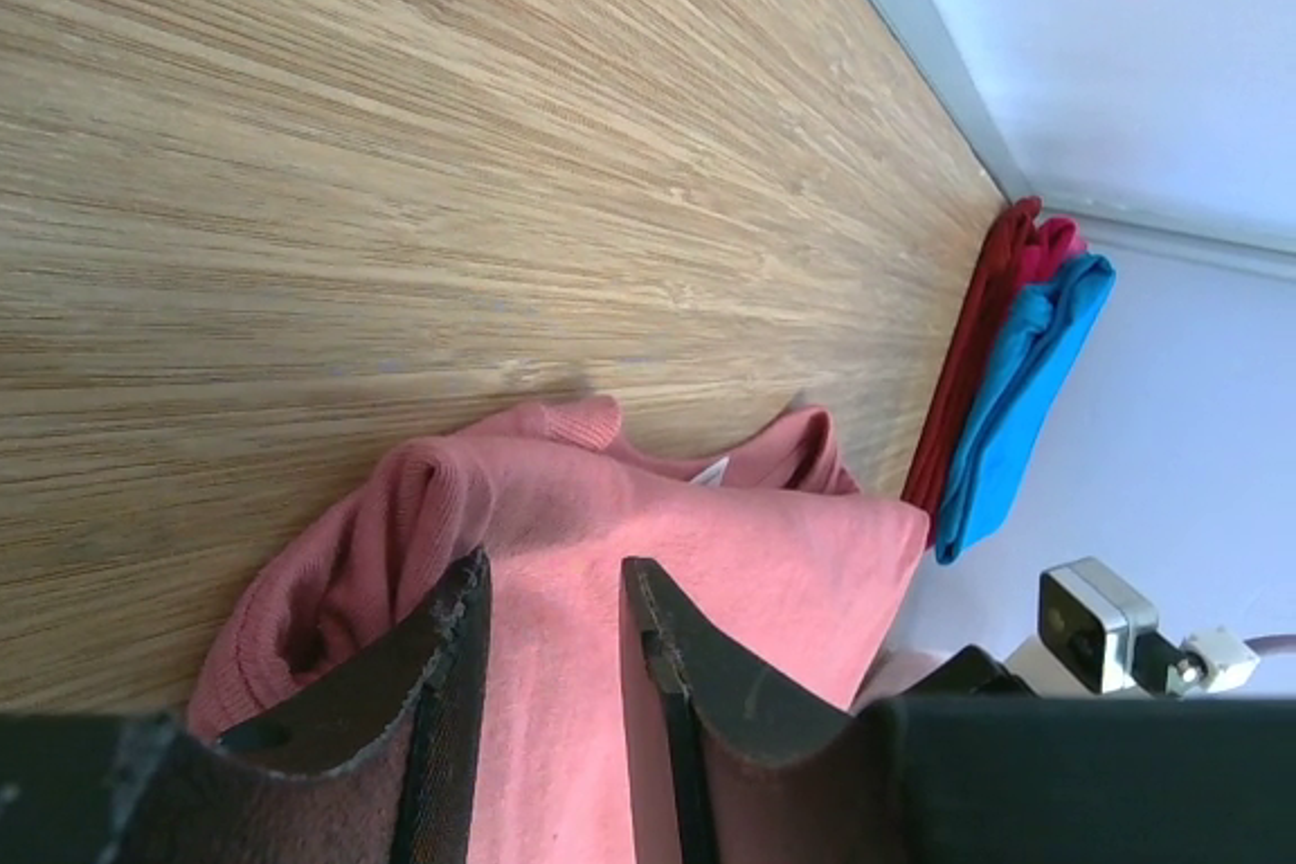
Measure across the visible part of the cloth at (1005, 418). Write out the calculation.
Actual size: about 20.4 cm
Edge pixels: (940, 561), (1080, 257)
Size in the image = sqrt((1080 - 940)^2 + (561 - 257)^2) = 335 px
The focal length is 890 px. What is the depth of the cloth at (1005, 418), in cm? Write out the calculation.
Depth = focal length * actual size / size in the image = 890 * 20.4 / 335 = 54.2 cm
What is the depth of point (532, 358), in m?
0.156
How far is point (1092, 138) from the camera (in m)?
0.497
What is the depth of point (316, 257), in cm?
10.8
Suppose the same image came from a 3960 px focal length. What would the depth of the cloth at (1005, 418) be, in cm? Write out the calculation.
Depth = focal length * actual size / size in the image = 3960 * 20.4 / 335 = 241.1 cm
